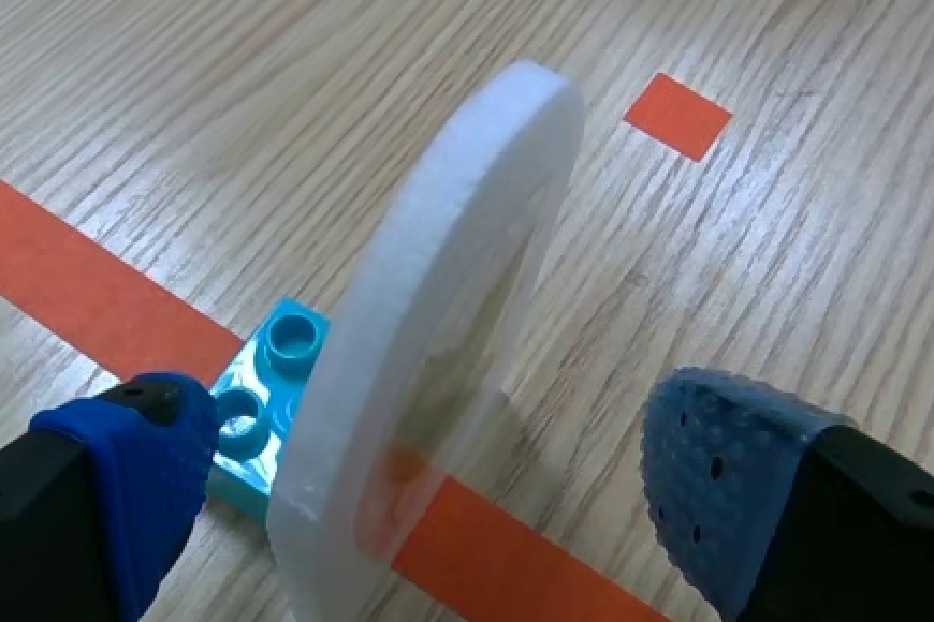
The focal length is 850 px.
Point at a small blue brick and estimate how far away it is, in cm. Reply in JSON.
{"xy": [273, 406], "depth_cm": 13.5}
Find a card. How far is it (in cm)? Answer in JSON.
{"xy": [421, 361], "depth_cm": 8.6}
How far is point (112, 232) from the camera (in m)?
0.173
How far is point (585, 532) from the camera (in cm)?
15.1
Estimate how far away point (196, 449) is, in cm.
11.7
